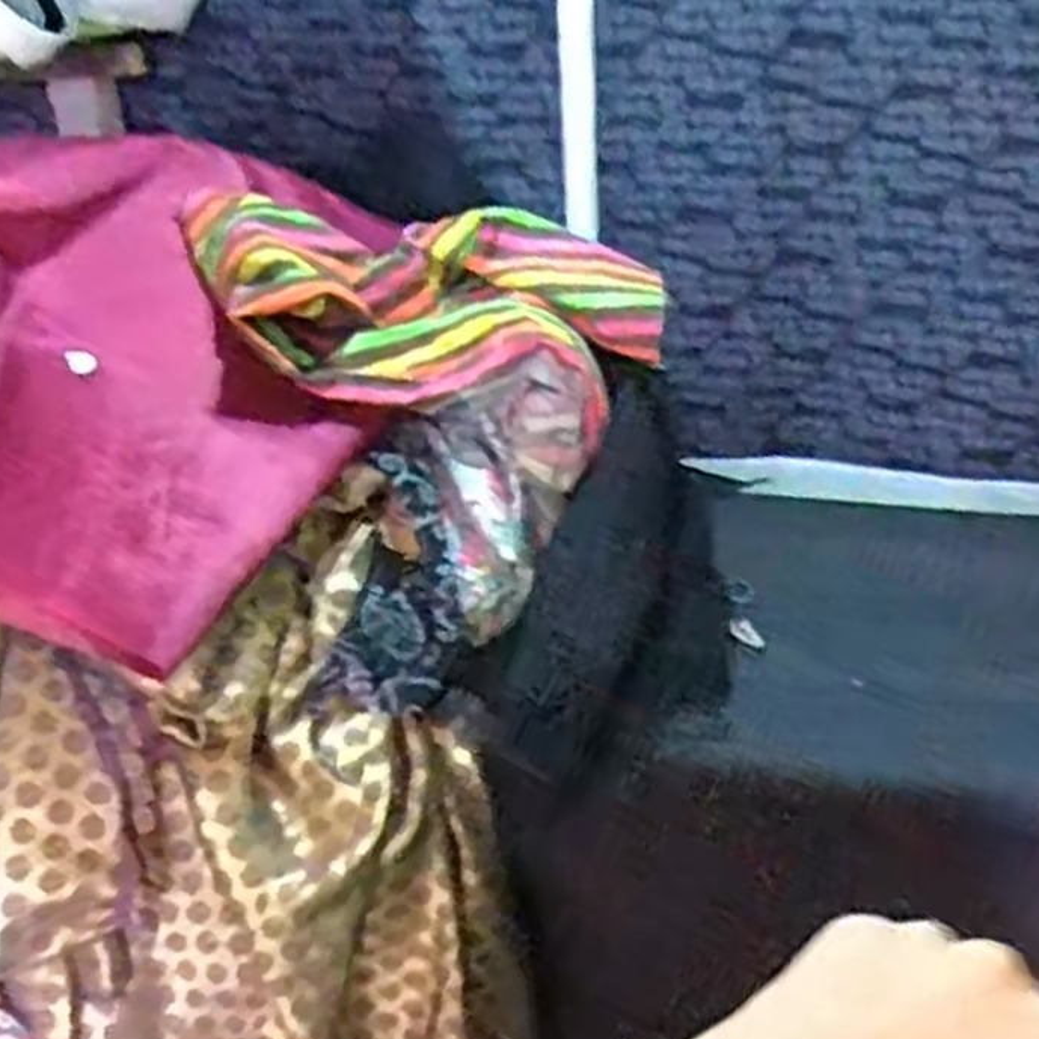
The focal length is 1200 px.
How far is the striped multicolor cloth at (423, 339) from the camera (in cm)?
96.9
